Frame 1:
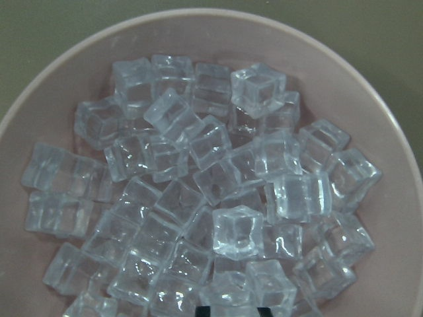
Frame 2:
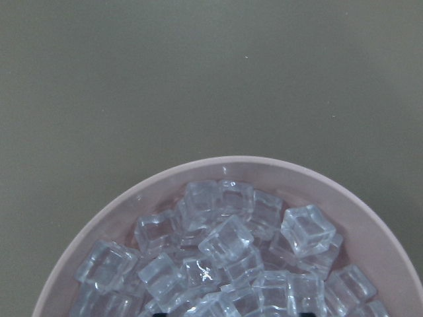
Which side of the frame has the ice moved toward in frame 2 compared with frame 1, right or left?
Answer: Right
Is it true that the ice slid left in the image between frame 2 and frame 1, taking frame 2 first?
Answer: Yes
